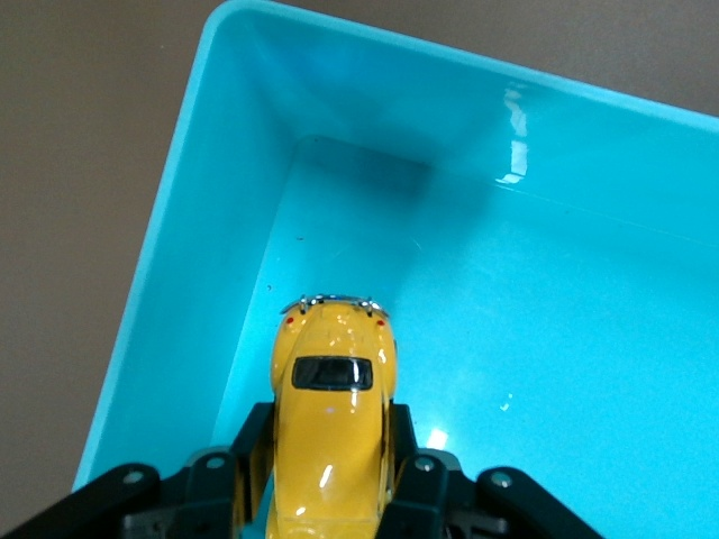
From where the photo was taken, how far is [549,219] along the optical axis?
0.759ft

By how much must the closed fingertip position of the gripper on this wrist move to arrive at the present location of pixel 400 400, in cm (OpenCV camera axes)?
(3.2, 1.0, 7.1)

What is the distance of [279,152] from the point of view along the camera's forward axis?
0.729 ft

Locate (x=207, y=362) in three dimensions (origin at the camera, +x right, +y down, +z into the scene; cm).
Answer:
(-7.5, 4.4, 20.9)

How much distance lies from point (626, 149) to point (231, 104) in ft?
0.502

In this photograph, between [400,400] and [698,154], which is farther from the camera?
[400,400]

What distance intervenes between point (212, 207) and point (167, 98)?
0.385ft

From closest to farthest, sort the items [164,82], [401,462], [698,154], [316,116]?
1. [401,462]
2. [698,154]
3. [316,116]
4. [164,82]

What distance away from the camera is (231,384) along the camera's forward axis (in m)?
0.242

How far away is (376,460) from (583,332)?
0.479 feet

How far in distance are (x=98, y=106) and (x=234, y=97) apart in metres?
0.140

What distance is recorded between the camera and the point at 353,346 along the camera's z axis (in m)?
0.149

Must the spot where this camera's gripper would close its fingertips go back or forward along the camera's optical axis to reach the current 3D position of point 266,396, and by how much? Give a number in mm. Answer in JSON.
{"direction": "forward", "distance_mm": 75}

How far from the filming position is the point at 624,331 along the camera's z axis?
0.228 metres

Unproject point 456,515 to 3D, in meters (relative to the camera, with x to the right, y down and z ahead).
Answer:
(0.023, 0.059, 0.104)

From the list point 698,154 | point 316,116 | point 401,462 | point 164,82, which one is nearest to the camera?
point 401,462

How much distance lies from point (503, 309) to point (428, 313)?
40 millimetres

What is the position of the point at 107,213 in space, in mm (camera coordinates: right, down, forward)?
(-147, -33, 249)

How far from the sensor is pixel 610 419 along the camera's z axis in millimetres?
228

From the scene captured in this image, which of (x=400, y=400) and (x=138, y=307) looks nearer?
(x=138, y=307)

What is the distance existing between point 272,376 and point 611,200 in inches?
7.14

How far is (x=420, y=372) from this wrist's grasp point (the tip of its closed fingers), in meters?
0.082

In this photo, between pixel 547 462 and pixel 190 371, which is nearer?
pixel 190 371

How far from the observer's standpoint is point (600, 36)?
0.756ft

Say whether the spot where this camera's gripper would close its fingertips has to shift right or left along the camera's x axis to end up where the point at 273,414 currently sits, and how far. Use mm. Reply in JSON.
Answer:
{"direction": "left", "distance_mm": 21}

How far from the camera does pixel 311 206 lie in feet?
0.786

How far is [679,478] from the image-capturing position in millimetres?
225
